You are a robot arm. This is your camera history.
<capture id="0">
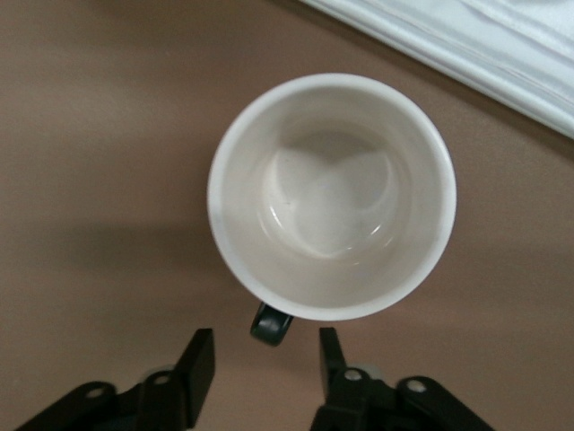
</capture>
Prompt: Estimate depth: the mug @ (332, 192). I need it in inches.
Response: That's 8 inches.

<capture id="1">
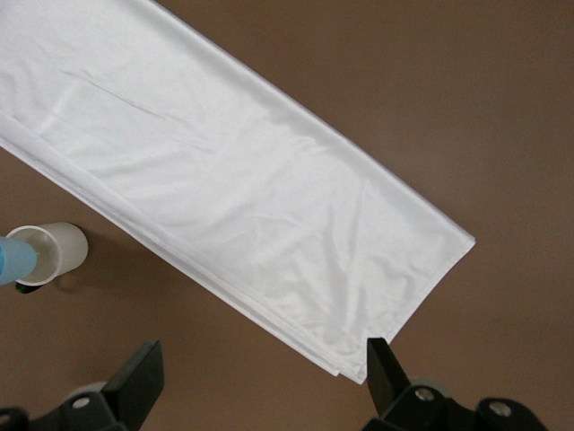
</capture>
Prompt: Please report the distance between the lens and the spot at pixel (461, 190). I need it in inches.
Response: I'd say 24 inches.

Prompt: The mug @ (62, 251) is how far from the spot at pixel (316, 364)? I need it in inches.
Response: approx 19 inches

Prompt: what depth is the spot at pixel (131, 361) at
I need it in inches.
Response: The spot at pixel (131, 361) sits about 5 inches away.

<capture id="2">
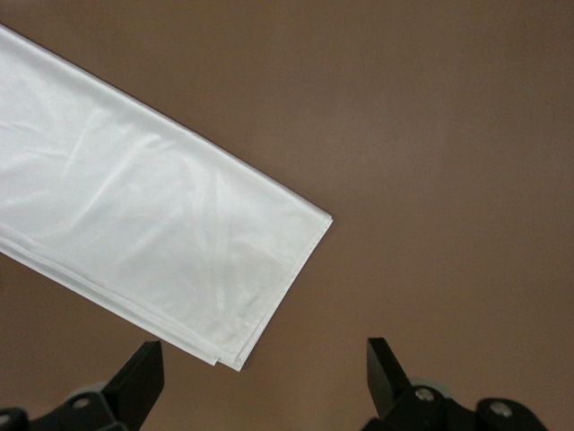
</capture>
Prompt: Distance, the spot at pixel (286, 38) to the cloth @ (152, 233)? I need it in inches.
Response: That's roughly 16 inches.

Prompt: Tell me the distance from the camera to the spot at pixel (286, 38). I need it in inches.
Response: Maybe 23 inches.

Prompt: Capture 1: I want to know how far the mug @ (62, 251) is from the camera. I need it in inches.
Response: About 21 inches.

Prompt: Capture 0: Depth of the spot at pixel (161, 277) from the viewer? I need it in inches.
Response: Roughly 9 inches from the viewpoint.

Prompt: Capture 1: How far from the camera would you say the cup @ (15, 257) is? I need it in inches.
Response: About 18 inches from the camera.

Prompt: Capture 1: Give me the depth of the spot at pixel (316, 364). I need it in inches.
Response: Approximately 25 inches.

